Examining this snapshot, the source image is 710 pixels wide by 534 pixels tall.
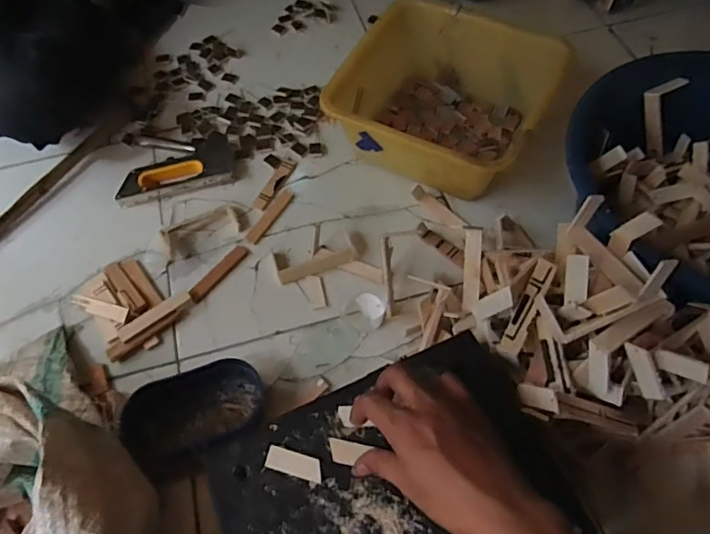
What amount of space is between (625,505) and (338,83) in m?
0.59

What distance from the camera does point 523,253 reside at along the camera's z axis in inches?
25.35

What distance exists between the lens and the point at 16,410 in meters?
0.50

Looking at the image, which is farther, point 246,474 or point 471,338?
point 471,338

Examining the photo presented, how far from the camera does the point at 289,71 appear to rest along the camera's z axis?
2.930ft

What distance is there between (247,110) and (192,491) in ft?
1.84

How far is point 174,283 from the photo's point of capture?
0.72 metres

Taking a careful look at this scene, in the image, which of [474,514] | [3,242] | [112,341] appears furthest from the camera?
[3,242]

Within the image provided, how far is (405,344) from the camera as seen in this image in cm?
65.9

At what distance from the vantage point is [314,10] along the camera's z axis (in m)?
0.96

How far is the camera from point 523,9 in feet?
3.23

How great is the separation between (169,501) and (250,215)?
374 mm

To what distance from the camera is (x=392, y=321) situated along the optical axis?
2.214 ft

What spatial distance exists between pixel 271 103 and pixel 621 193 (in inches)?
20.64

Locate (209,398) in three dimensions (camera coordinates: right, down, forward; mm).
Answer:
(-173, 155, 644)

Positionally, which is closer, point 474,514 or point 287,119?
point 474,514

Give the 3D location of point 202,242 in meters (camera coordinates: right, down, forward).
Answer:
(-0.214, -0.035, 0.756)

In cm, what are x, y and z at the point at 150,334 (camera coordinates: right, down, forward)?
(-25.7, 8.5, 68.0)

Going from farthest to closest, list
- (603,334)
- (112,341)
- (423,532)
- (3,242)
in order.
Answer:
(3,242)
(112,341)
(603,334)
(423,532)

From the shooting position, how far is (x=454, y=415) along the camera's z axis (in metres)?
0.40

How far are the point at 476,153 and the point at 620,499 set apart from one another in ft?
1.54

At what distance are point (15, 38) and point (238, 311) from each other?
0.47 metres
